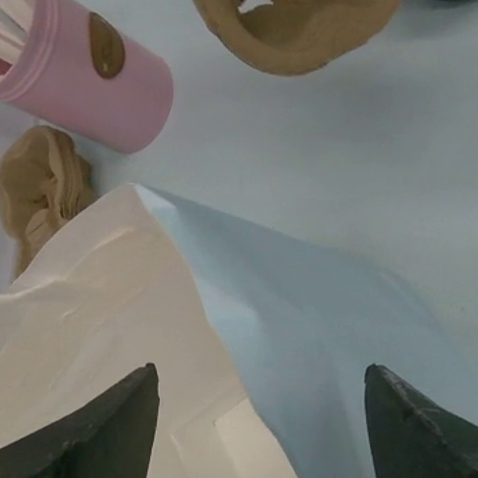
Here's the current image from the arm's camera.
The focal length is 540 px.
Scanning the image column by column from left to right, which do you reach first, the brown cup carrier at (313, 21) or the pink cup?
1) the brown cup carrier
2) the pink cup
2) the pink cup
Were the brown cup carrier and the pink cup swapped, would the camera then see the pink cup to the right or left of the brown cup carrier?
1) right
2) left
1) right
